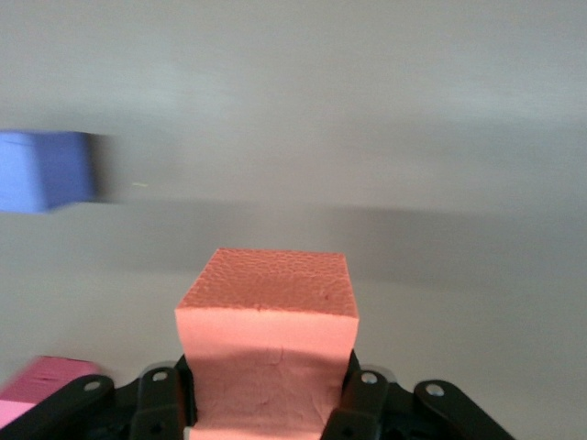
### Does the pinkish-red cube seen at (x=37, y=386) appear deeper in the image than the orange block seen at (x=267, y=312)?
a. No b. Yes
b. Yes

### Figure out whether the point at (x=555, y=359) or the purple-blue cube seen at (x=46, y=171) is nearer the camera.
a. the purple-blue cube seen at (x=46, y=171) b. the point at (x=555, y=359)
a. the purple-blue cube seen at (x=46, y=171)

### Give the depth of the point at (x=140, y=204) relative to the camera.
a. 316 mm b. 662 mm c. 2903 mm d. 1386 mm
a. 316 mm

